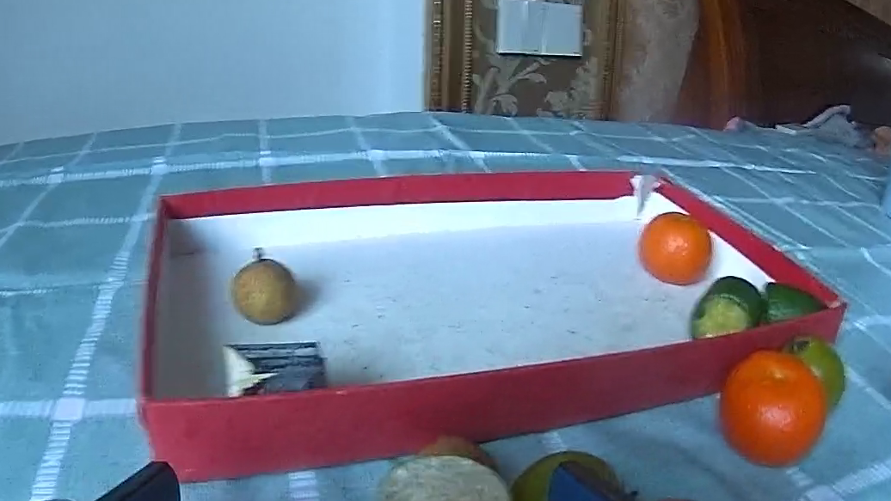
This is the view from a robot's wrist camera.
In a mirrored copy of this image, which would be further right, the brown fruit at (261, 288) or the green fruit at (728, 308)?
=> The brown fruit
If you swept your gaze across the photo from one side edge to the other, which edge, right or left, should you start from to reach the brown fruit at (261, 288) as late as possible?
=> Right
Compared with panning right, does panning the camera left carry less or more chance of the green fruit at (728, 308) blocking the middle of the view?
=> Less
